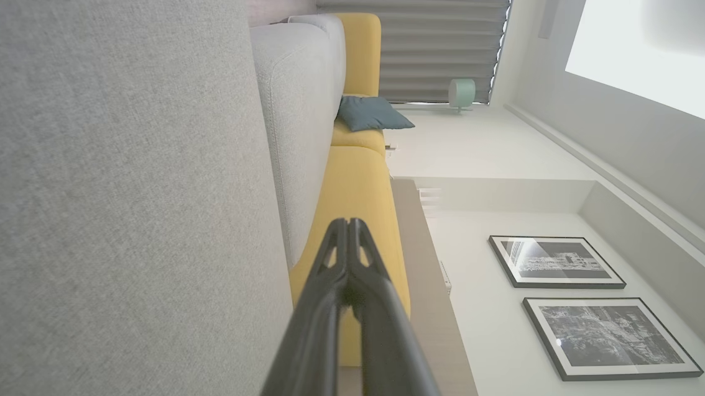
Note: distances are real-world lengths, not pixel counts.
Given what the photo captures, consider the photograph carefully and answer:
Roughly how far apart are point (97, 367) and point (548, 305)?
179.7 cm

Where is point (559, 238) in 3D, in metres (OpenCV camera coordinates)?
(1.331, 0.259, 1.955)

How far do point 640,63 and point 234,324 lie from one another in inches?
110.70

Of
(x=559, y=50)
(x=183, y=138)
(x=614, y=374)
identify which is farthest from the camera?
(x=559, y=50)

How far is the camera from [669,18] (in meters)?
1.76

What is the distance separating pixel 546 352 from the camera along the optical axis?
1.30 m

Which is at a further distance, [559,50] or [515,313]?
[559,50]

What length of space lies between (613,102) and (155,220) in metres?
3.06

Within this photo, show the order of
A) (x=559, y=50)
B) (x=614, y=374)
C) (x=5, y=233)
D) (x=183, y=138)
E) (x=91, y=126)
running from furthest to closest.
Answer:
(x=559, y=50)
(x=614, y=374)
(x=183, y=138)
(x=91, y=126)
(x=5, y=233)

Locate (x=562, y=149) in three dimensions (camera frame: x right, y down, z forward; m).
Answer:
(1.763, -0.405, 2.559)

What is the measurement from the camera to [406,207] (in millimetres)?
1827

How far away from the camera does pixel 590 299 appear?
5.009 ft

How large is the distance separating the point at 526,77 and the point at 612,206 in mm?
2062

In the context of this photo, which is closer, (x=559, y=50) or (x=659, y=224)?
(x=659, y=224)

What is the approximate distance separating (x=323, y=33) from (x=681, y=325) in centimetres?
219.7

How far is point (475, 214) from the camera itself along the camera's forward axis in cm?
222.3

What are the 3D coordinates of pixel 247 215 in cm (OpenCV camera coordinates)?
(-11.4, 1.9, 32.9)

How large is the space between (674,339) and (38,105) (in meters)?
2.12

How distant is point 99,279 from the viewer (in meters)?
0.14

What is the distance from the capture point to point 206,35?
24.3 centimetres

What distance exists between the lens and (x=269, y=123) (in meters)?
0.60

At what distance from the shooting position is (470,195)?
2.19 m

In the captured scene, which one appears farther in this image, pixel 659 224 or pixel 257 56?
pixel 659 224
